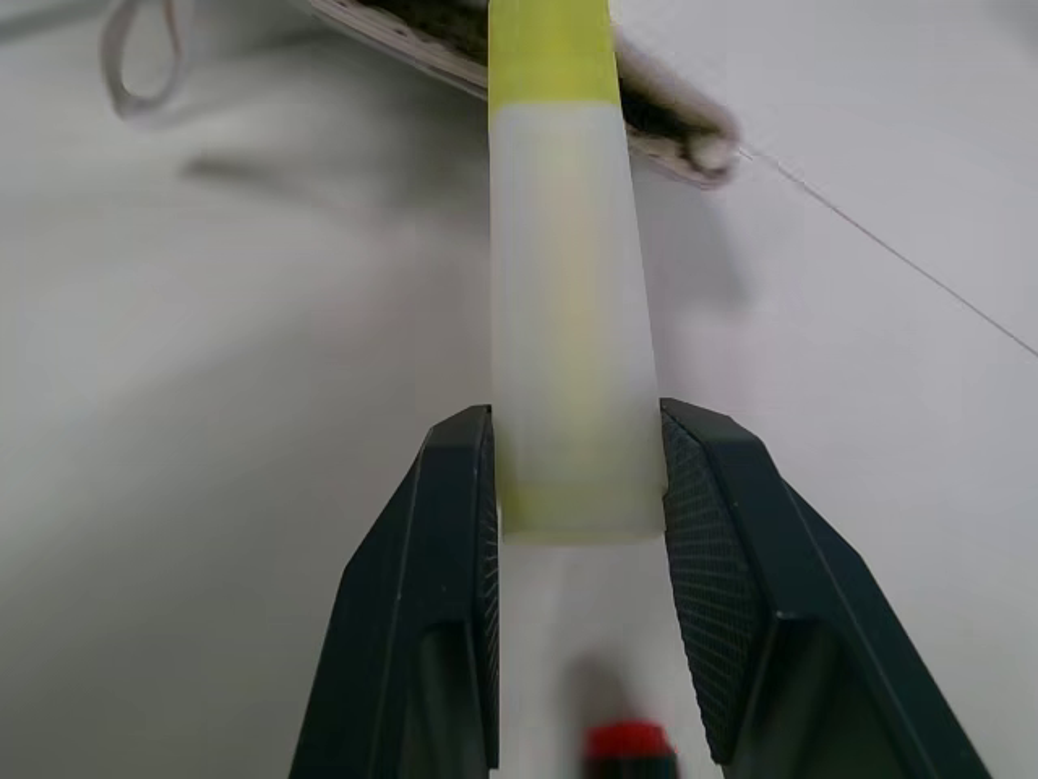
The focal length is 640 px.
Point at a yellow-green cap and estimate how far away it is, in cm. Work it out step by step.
Position in the image: (553, 55)
Opposite edges: (488, 57), (613, 57)
Apparent size = 613 - 488 = 125 px
True size ≈ 2.1 cm
Distance from the camera = focal length · true size / apparent size = 640 · 2.1 / 125 = 10.8 cm
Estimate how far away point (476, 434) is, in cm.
7.9
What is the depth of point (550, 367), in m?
0.089
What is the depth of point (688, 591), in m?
0.077
